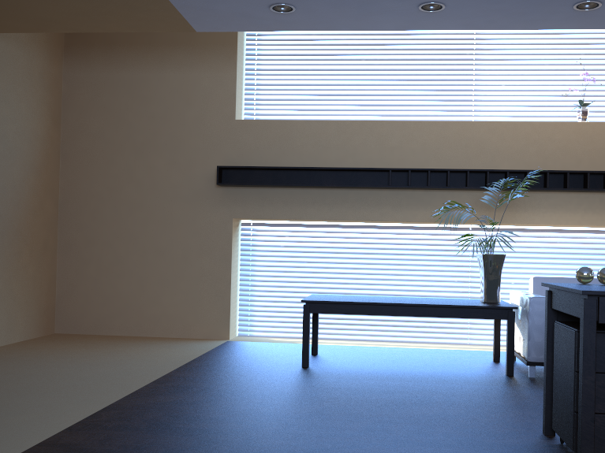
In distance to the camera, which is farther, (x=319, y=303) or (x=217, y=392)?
(x=319, y=303)

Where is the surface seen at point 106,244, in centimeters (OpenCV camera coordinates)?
(-229, 21, 824)

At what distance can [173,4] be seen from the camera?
5.76 metres

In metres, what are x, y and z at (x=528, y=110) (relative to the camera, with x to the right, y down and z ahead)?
(2.62, -1.34, 8.03)

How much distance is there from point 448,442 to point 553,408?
2.10ft

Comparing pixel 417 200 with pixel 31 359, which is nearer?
pixel 31 359

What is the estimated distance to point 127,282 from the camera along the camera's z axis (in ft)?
26.9

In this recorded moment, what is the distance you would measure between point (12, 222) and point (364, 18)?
4162 mm

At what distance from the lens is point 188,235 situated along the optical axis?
813 cm

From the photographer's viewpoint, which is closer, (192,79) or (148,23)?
(148,23)

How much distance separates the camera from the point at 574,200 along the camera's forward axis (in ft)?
24.9

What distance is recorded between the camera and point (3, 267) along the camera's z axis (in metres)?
7.18

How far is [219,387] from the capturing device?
5.26 m

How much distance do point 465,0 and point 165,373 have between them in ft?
12.6

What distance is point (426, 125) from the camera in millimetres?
7829

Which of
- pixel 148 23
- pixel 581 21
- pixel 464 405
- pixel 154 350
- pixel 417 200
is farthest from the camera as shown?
pixel 417 200

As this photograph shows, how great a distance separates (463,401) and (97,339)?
4499 mm

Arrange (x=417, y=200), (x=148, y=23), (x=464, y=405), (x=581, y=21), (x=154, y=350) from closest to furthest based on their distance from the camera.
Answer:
(x=464, y=405) → (x=581, y=21) → (x=148, y=23) → (x=154, y=350) → (x=417, y=200)

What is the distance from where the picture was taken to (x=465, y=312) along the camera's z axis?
6085 millimetres

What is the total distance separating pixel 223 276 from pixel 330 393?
126 inches

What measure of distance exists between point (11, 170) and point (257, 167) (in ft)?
8.38

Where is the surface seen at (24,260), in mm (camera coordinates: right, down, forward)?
(-2977, 366, 7584)

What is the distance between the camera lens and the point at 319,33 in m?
8.38
